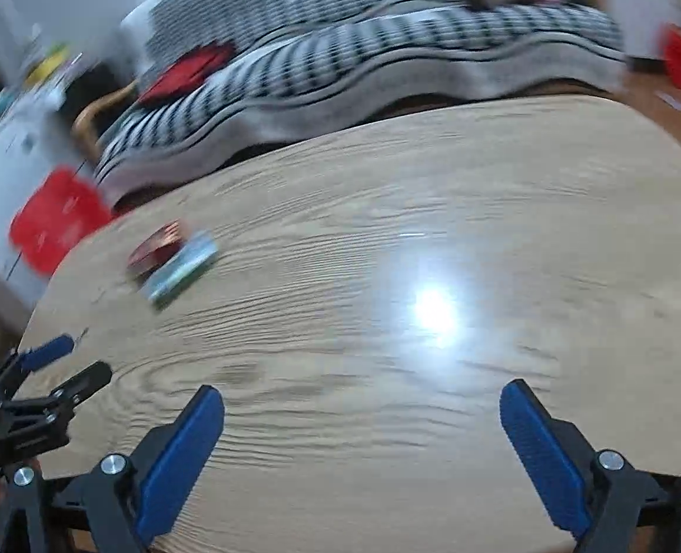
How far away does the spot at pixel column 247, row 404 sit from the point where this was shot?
Its depth is about 11.2 inches.

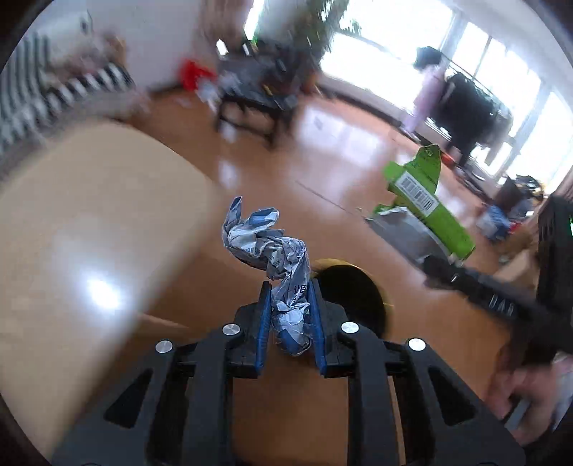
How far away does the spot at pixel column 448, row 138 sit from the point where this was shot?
Its depth is about 85.8 inches.

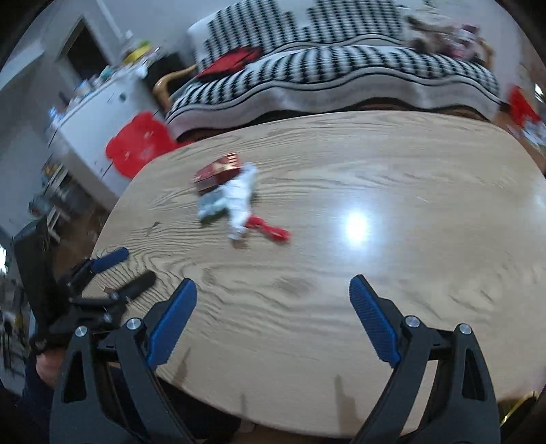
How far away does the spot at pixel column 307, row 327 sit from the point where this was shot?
Its depth is about 8.1 inches.

